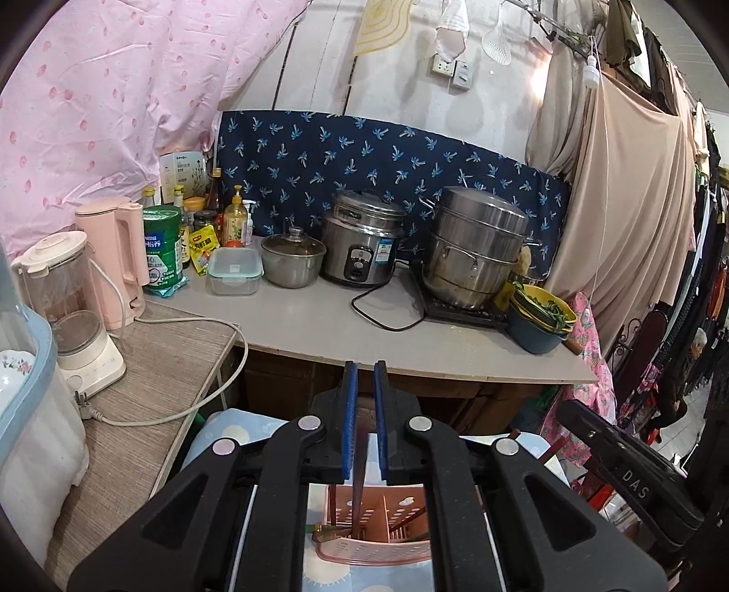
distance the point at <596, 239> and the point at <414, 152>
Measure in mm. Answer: 850 millimetres
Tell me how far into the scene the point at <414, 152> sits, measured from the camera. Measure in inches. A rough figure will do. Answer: 36 inches
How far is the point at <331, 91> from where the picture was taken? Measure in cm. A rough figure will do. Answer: 88 centimetres
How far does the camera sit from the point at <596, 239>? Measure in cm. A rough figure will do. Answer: 87 centimetres
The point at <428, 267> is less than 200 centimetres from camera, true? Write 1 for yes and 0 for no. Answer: 1
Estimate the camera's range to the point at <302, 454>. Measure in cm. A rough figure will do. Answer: 6 centimetres
